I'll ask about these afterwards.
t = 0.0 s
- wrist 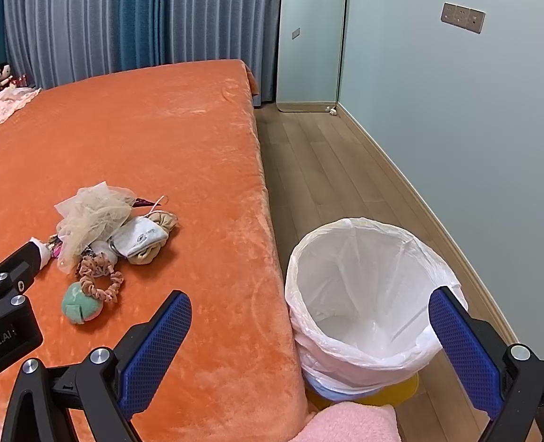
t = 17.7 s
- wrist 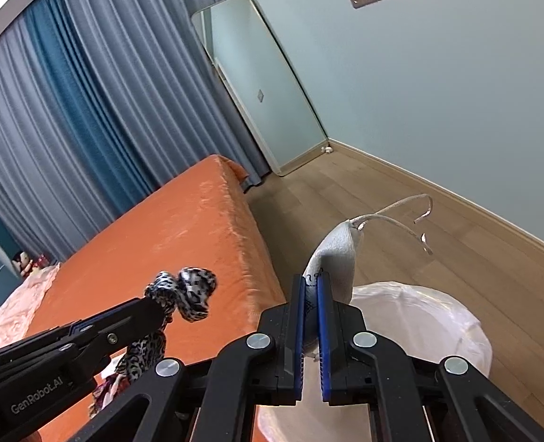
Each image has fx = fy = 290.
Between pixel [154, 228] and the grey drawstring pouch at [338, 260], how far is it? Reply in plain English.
Measured in 3D, the distance from the grey drawstring pouch at [338, 260] to pixel [154, 228] is 112.2 centimetres.
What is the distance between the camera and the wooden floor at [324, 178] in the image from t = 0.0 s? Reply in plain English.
The estimated depth of the wooden floor at [324, 178] in the image from t = 0.0 s from the camera is 147.1 centimetres.
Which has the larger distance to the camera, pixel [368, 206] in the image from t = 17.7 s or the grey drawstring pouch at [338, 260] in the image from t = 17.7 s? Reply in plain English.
Between pixel [368, 206] in the image from t = 17.7 s and the grey drawstring pouch at [338, 260] in the image from t = 17.7 s, the object deeper in the scene is pixel [368, 206] in the image from t = 17.7 s.
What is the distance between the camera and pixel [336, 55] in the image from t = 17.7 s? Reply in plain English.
In camera coordinates, pixel [336, 55] in the image from t = 17.7 s has a depth of 129.4 centimetres.
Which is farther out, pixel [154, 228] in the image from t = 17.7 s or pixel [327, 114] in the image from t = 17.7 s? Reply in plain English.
Between pixel [154, 228] in the image from t = 17.7 s and pixel [327, 114] in the image from t = 17.7 s, the greater distance from the camera belongs to pixel [327, 114] in the image from t = 17.7 s.
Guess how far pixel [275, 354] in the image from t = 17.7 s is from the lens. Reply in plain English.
The depth of pixel [275, 354] in the image from t = 17.7 s is 7.7 centimetres.
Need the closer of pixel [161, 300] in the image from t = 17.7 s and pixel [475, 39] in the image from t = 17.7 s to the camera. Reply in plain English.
Between pixel [161, 300] in the image from t = 17.7 s and pixel [475, 39] in the image from t = 17.7 s, the one that comes first in depth is pixel [161, 300] in the image from t = 17.7 s.
